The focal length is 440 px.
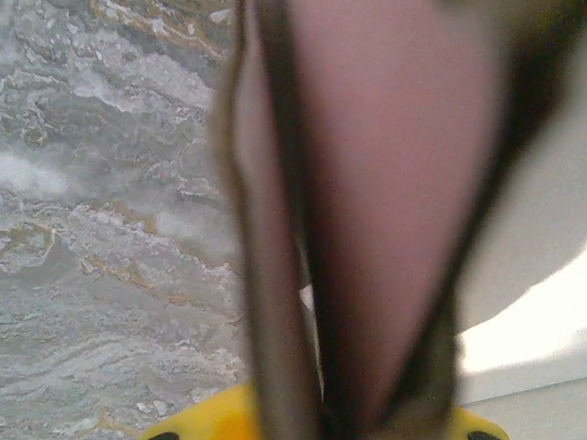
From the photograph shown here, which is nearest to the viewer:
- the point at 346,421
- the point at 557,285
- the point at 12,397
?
the point at 346,421

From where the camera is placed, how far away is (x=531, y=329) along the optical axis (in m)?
0.12

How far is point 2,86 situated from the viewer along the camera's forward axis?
0.537 feet

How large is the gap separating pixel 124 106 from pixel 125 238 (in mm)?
49

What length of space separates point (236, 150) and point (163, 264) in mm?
49

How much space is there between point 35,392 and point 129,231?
0.06m

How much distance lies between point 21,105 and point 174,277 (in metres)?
0.09

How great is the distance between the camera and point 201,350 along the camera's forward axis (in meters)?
0.15

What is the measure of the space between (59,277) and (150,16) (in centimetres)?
10.3

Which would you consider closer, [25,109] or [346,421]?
[346,421]

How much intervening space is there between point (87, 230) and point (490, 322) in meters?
0.14

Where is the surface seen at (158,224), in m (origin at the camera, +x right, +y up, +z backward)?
(-0.048, -0.002, -0.159)

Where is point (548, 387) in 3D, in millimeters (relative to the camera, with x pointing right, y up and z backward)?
(75, -49, -123)

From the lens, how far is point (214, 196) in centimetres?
16.1

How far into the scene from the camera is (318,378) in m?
0.08

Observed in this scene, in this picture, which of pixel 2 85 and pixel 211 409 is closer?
pixel 211 409

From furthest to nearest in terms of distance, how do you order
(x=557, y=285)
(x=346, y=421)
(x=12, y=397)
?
1. (x=12, y=397)
2. (x=557, y=285)
3. (x=346, y=421)

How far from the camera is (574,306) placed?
121 millimetres

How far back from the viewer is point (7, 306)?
0.15 metres

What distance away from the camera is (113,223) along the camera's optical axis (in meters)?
0.16

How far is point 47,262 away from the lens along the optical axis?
15.6cm

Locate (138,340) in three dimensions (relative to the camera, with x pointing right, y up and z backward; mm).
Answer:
(-54, -42, -154)

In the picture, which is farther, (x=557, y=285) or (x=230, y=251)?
(x=230, y=251)
